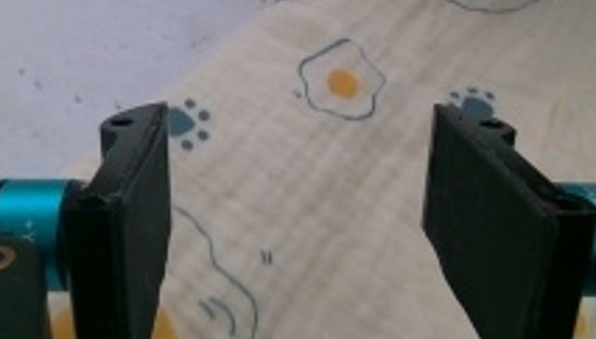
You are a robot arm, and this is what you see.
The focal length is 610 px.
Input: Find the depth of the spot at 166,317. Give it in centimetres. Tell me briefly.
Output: The camera sees the spot at 166,317 at a depth of 16.2cm.
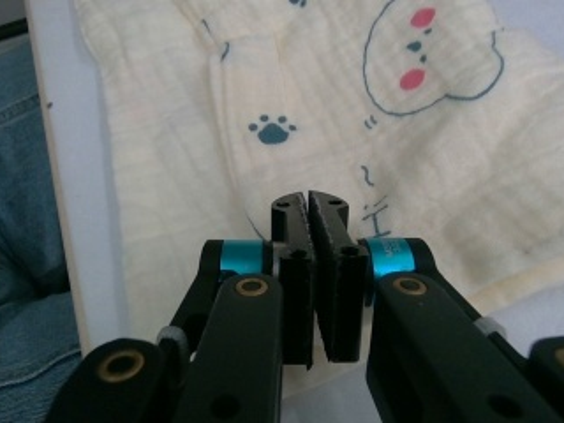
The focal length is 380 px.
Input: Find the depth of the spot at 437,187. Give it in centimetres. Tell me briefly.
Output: The camera sees the spot at 437,187 at a depth of 12.8cm.
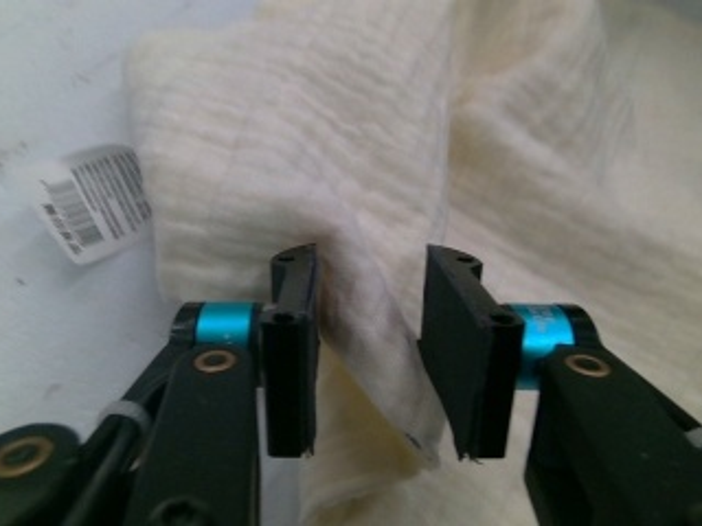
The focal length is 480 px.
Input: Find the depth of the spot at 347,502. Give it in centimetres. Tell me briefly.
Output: The camera sees the spot at 347,502 at a depth of 9.6cm.
